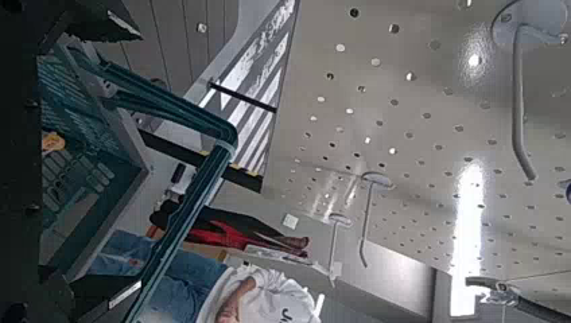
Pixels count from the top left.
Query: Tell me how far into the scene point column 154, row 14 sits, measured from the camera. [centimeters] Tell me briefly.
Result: Point column 154, row 14 is at a depth of 47.2 centimeters.
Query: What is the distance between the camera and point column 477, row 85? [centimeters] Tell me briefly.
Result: From the viewpoint of this photo, point column 477, row 85 is 20.5 centimeters away.
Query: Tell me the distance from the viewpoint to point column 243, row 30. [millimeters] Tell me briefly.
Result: In camera coordinates, point column 243, row 30 has a depth of 2668 millimeters.
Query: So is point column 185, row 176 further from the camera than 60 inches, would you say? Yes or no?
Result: Yes.
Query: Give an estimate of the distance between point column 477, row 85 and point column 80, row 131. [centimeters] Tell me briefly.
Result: The real-world distance between point column 477, row 85 and point column 80, row 131 is approximately 37.4 centimeters.
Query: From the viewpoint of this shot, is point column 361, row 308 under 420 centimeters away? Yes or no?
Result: Yes.
